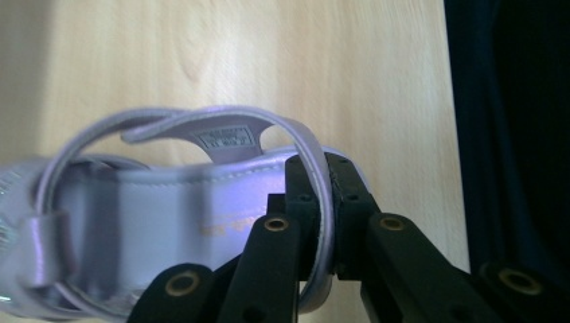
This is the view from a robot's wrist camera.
Pixel (151,84) has a depth from the camera of 15.5 cm.
Looking through the camera, pixel (512,166) is about 14.8 cm away.
The image puts pixel (418,263) at a depth of 5.9 cm.
Pixel (321,241) is at a depth of 8.0 cm.
